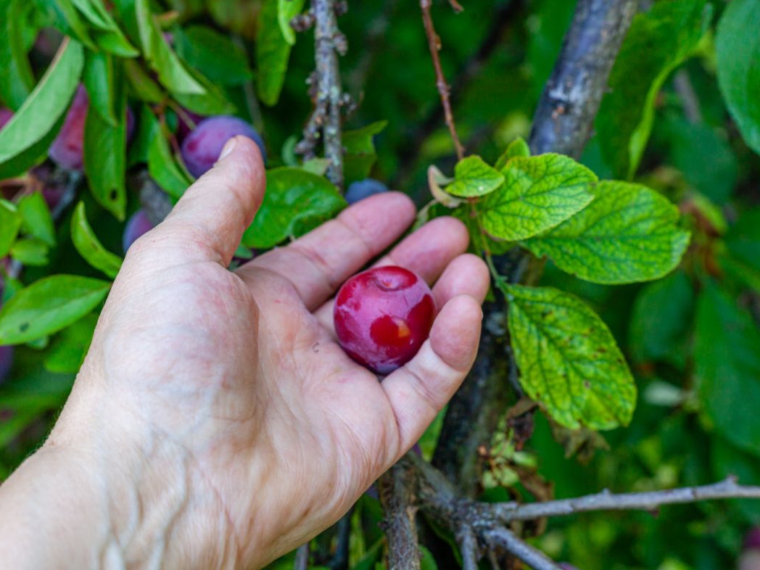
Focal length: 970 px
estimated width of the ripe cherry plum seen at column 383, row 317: 3.6 centimeters
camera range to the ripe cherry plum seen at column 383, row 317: 33.1 centimeters
